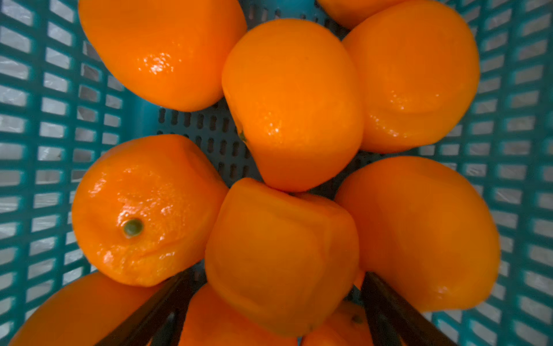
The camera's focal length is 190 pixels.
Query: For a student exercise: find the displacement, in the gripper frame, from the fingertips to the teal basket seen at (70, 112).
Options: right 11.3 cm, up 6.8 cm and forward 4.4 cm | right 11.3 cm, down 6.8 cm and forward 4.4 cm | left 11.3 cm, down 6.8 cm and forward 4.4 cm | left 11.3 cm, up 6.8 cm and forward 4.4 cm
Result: left 11.3 cm, up 6.8 cm and forward 4.4 cm
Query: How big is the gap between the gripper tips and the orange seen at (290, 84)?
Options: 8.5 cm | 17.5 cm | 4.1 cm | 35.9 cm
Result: 8.5 cm
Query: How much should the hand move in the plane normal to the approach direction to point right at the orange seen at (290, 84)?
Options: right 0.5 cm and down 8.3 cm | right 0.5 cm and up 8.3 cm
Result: right 0.5 cm and up 8.3 cm
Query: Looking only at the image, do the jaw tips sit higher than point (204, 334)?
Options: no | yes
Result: yes
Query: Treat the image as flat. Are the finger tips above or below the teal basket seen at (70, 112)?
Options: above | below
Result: below
